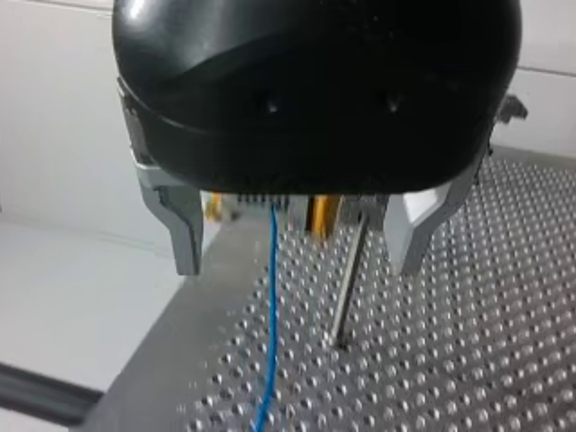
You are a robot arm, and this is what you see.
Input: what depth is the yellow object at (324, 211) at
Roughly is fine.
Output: Around 26 centimeters.
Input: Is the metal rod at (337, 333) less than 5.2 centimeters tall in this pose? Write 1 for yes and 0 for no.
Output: 0
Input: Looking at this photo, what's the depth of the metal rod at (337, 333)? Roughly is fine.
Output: The depth is 40 centimeters.
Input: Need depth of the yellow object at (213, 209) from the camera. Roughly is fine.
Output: 28 centimeters, roughly.
